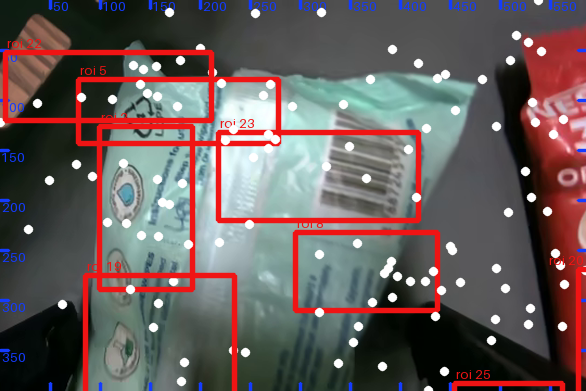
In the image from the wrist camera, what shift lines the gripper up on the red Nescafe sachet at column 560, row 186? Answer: About 7.9 cm to the right and 3.6 cm up.
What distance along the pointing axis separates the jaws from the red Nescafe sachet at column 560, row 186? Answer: Something like 1.0 cm.
